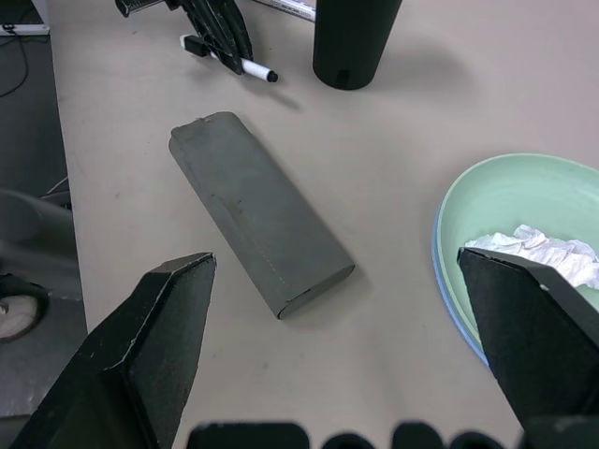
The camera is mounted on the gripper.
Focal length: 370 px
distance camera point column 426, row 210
Its depth is about 29.0 centimeters.
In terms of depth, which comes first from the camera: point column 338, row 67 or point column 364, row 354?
Point column 364, row 354, by the look of it.
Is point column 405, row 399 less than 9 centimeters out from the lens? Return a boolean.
False
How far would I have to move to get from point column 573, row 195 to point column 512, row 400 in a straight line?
27.6 centimeters or so.
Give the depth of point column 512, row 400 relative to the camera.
Maybe 7.8 centimeters.
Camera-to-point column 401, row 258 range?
Depth: 26.8 centimeters.
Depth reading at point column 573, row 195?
Roughly 28.6 centimeters.
